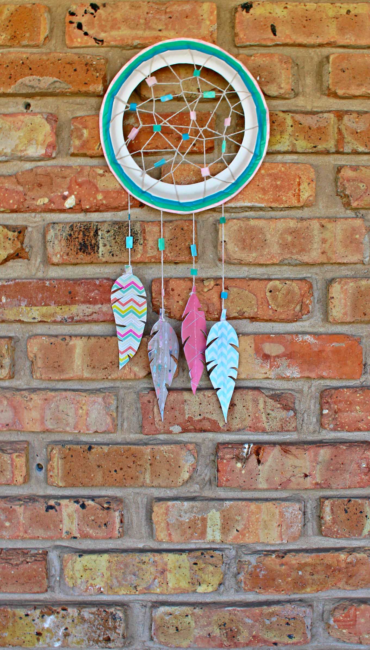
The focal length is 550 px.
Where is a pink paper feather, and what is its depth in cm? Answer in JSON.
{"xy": [194, 338], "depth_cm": 67.9}
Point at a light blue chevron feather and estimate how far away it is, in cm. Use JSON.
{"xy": [222, 360], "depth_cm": 67.7}
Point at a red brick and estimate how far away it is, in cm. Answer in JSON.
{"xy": [239, 298], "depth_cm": 69.3}
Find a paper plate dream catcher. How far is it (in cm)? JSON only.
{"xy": [183, 171], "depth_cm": 69.6}
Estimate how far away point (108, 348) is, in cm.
69.3
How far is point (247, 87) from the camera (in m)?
0.68
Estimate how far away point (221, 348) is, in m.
0.68
